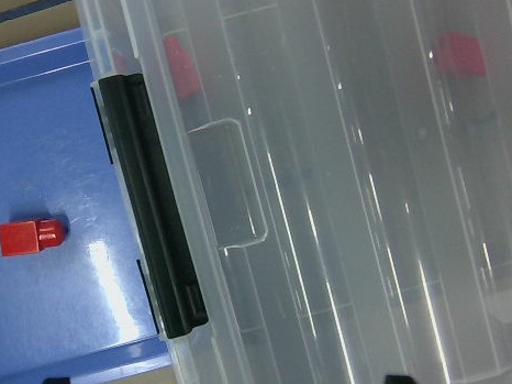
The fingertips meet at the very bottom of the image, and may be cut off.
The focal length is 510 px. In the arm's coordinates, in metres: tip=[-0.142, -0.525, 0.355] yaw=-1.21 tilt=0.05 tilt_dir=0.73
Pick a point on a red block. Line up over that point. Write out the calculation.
Red block: pixel (23, 238)
Going straight down, the gripper lands at: (209, 234)
Error right in the picture ≈ -0.179 m
Error up in the picture ≈ 0.001 m
Picture right, in the arm's axes = (cos(yaw), sin(yaw)) = (cos(-1.21), sin(-1.21)) = (0.353, -0.936)
Picture up, in the arm's axes = (-sin(yaw), cos(yaw)) = (0.936, 0.353)
Move = error right · picture right + error up · picture up = -0.179 · (0.353, -0.936) + 0.001 · (0.936, 0.353) = (-0.062, 0.168) m
Target = tip + move = (-0.142, -0.525) + (-0.062, 0.168) = (-0.204, -0.357) m
Distance to move = √((-0.062)² + 0.168²) = 0.179 m
Lined up before the move (within 0.02 m)? 0.179 ≥ 0.02, so no
